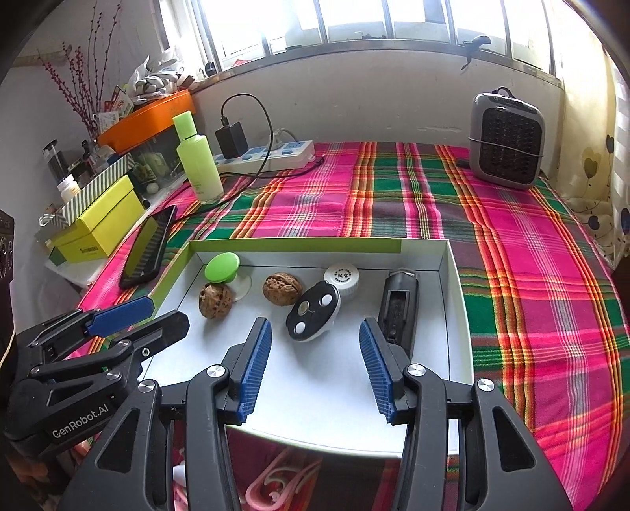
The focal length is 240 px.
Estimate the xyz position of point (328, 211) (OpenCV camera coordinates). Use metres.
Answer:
(0.017, -0.060, 0.269)

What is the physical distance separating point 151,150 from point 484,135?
0.644 metres

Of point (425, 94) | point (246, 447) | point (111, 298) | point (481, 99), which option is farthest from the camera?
point (425, 94)

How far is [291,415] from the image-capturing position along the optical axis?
131mm

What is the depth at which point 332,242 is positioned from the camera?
0.613ft

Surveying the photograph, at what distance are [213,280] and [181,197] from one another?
320 mm

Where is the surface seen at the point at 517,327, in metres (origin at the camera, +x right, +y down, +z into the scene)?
(0.157, 0.049, 0.132)

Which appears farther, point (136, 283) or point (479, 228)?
point (136, 283)

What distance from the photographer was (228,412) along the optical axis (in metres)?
0.063

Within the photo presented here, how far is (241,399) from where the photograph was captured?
69 millimetres

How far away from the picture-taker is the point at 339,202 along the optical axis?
0.922 feet

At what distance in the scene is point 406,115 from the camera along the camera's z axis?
42.2 centimetres

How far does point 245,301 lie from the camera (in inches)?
7.94

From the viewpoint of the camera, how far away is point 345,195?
11.47 inches

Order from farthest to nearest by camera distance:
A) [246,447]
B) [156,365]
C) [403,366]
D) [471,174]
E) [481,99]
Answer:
[471,174] > [481,99] > [156,365] > [246,447] > [403,366]

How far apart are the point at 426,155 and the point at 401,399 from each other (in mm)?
397

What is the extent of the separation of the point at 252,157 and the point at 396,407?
0.431 meters

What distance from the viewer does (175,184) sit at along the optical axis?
1.605 ft

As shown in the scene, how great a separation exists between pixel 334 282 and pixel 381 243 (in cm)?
4.6

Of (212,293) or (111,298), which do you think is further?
(111,298)

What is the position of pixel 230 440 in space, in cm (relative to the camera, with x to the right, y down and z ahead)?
(-5.5, 11.7, 12.2)

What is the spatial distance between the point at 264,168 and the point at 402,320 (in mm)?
347
